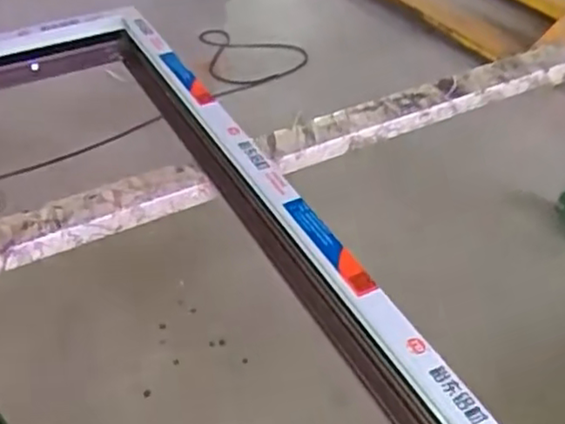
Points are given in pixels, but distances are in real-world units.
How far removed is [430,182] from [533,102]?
1.341ft

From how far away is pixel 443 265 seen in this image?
5.970ft

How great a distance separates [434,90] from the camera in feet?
3.49

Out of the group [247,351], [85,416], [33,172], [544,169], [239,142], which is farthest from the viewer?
[33,172]

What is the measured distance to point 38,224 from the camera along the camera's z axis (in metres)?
0.82

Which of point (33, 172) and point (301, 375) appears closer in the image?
point (301, 375)

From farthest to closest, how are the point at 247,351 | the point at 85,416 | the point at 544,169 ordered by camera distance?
the point at 544,169 > the point at 247,351 > the point at 85,416

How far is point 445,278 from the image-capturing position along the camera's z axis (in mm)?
1824

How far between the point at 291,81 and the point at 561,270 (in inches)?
51.98

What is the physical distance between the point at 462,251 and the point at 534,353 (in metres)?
0.33

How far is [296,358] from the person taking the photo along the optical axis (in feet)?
5.30

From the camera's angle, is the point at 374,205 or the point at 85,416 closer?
the point at 85,416

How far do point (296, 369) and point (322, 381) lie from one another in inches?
2.93

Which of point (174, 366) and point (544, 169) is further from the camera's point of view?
point (544, 169)

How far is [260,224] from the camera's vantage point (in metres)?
0.82

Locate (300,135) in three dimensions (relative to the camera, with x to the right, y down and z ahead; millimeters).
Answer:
(27, -108, 960)

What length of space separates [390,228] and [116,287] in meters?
0.72

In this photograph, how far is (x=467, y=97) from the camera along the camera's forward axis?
107.0cm

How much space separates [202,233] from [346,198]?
1.251ft

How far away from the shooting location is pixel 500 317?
1824mm

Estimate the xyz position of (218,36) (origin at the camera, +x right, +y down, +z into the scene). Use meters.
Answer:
(-0.262, -0.729, 2.831)

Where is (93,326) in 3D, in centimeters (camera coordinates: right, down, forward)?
(-44.5, 27.3, 160.1)

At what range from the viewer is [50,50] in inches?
43.07
